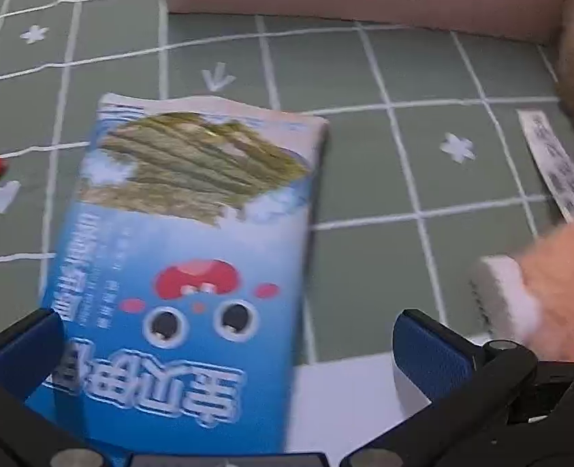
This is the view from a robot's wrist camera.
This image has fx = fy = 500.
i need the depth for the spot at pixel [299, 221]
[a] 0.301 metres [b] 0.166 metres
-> b
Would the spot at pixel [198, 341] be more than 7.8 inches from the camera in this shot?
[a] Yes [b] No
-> b
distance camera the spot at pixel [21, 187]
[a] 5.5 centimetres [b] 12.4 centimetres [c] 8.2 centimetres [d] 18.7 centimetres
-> d
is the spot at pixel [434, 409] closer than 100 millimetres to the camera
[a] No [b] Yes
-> b
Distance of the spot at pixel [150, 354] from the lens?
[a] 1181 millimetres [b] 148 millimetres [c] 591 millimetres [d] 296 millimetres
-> b
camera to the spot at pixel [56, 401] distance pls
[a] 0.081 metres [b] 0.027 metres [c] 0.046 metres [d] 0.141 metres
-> d
